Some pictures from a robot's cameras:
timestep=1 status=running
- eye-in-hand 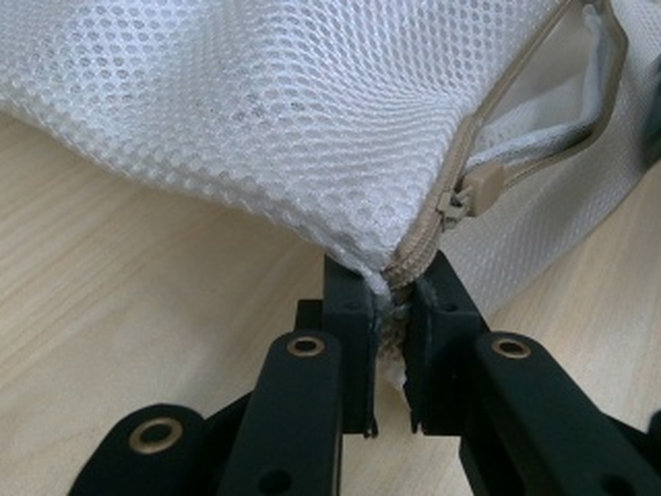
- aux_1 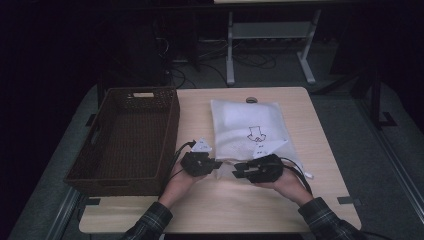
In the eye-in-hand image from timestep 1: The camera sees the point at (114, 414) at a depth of 0.131 m.
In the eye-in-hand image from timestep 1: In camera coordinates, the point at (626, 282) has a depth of 0.171 m.
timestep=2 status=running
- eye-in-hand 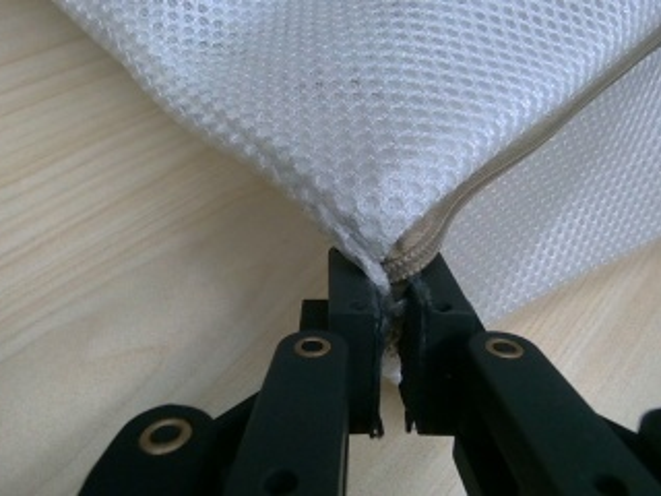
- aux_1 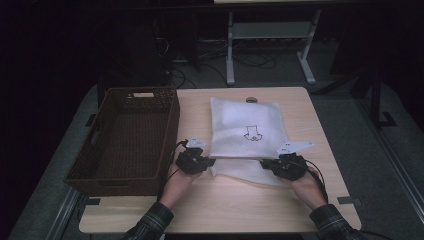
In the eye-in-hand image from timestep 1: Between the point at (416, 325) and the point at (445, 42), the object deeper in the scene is the point at (445, 42).
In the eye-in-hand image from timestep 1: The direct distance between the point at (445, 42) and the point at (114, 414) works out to 0.141 m.
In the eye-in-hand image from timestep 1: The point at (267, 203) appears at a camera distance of 0.089 m.
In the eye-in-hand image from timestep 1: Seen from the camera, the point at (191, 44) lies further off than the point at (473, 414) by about 0.052 m.
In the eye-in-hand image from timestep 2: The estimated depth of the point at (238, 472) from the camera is 0.048 m.
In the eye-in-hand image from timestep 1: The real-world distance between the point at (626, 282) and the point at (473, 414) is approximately 0.138 m.
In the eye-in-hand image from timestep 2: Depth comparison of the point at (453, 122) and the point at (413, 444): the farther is the point at (413, 444).
